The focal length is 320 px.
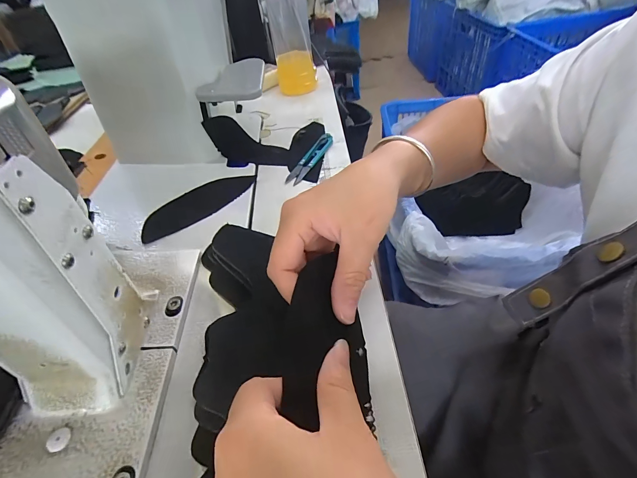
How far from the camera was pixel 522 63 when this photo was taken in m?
1.464

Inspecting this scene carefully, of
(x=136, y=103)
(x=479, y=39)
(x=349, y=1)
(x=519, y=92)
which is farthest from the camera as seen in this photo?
(x=349, y=1)

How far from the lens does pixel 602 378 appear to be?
194 mm

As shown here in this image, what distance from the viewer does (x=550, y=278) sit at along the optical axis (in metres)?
0.254

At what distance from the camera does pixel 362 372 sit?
7.03 inches

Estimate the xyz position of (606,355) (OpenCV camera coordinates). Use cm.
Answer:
(17.6, 7.1, 19.3)

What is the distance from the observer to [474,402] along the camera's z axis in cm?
33.0

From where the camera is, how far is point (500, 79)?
5.292 ft

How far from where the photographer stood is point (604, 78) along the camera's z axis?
0.220m

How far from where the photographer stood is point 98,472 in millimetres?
174

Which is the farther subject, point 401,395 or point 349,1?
point 349,1

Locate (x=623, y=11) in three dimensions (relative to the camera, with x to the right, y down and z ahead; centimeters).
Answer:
(142.7, -106.6, 147.8)

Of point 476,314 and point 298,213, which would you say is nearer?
point 298,213

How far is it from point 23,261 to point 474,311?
0.435 meters

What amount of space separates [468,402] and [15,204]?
1.284 feet

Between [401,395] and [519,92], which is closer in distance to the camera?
[401,395]

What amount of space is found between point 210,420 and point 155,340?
8.0cm

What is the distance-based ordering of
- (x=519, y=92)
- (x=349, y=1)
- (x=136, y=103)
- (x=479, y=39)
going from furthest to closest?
(x=349, y=1)
(x=479, y=39)
(x=136, y=103)
(x=519, y=92)

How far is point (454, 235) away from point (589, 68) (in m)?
0.586

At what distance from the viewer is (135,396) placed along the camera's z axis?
7.90 inches

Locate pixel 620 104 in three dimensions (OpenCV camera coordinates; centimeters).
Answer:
(20.1, -9.0, 21.1)

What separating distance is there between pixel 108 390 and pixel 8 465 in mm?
56

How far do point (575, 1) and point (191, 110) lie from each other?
2031 mm
